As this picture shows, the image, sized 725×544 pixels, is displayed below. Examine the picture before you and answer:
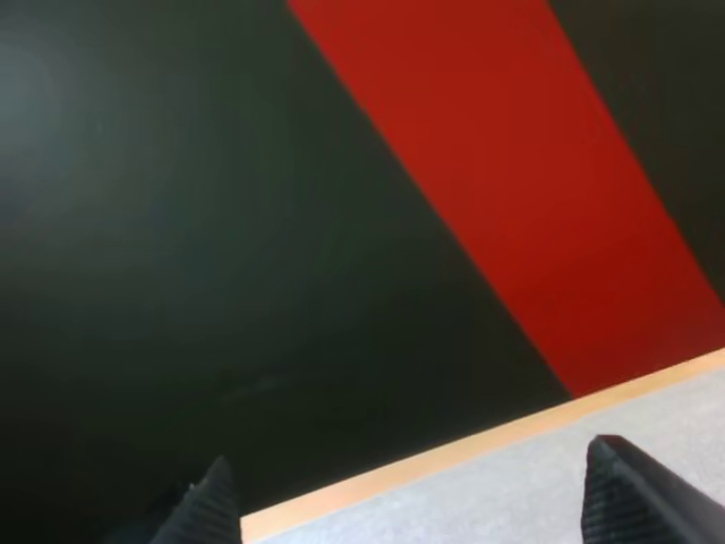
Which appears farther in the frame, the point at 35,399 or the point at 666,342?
the point at 666,342

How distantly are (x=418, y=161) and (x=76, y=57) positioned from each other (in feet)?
1.402

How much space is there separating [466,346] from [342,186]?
31.0 centimetres

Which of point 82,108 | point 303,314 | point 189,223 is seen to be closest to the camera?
point 82,108

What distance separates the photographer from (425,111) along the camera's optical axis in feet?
2.925

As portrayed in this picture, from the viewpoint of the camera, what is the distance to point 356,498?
2.370 ft

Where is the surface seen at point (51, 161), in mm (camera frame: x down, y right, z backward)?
(-147, -389, -831)

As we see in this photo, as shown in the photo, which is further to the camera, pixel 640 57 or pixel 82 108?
pixel 640 57

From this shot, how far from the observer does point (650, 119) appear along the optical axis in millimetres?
956

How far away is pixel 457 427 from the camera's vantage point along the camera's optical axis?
42.47 inches

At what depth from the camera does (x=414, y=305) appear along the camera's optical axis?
99.2 cm

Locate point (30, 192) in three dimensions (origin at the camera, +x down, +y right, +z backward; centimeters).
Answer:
(-11.2, -41.9, -84.1)

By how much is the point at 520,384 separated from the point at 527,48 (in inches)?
19.56

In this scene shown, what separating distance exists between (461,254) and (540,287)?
13.8 cm

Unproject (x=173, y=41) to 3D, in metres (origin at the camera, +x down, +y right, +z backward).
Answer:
(-0.283, -0.236, -0.809)

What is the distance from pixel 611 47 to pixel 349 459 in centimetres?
69.0

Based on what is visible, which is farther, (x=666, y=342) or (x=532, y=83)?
(x=666, y=342)

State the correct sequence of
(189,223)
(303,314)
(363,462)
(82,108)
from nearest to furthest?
1. (82,108)
2. (189,223)
3. (303,314)
4. (363,462)

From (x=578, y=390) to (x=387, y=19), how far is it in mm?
634

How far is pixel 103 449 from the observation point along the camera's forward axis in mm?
982

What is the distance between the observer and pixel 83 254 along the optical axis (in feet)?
2.897

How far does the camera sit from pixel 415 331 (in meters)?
1.007

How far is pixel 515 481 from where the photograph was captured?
0.678m
